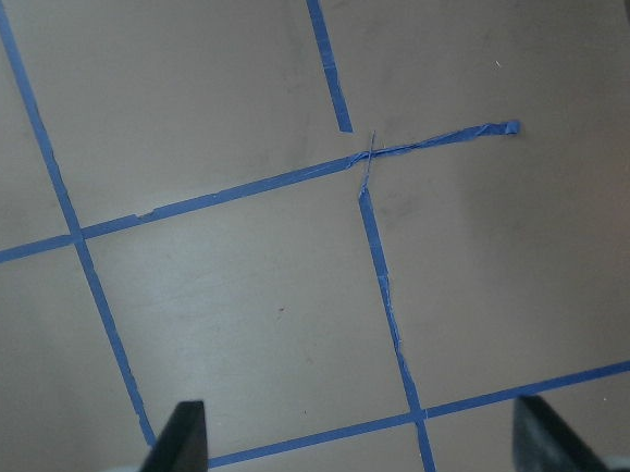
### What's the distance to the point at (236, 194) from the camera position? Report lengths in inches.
16.7 in.

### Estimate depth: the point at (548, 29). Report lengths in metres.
0.392 m.

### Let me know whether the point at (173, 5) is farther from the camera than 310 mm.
Yes.

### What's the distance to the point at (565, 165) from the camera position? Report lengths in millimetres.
413 mm.

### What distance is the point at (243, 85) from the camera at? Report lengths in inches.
16.0 in.

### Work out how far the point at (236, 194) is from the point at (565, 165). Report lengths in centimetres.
27.2 cm.

